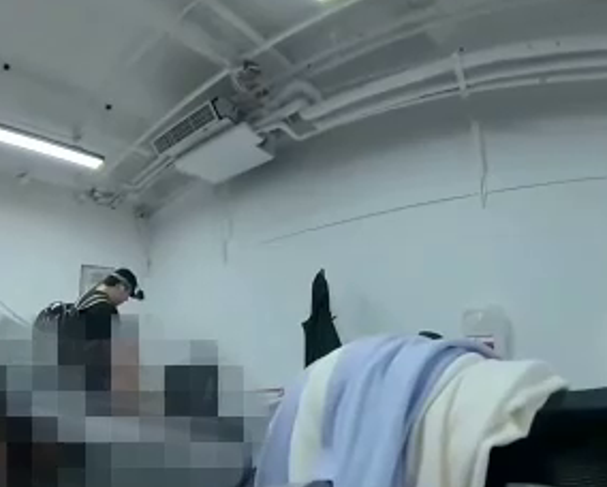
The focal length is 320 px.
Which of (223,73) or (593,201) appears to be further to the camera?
(223,73)

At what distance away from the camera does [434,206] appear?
6.844ft

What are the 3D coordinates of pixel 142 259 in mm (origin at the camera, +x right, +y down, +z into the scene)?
(-2106, 145, 4373)

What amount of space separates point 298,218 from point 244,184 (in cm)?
87.0

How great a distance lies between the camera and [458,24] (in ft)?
6.617

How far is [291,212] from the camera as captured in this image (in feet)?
9.524

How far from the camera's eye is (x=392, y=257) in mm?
2195

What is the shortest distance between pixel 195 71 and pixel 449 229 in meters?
2.430

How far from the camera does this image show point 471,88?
1.764 m

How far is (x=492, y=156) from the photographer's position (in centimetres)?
191.5

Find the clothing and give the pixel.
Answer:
(394,449)

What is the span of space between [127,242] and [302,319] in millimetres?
2900

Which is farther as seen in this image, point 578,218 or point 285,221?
point 285,221

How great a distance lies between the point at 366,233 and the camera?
2.376 meters

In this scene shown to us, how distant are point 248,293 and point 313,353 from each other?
1.113 metres

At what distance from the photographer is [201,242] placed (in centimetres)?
366.0

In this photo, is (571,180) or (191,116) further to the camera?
(191,116)

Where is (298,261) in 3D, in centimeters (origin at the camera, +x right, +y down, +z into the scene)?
(-4.7, 14.6, 272.8)
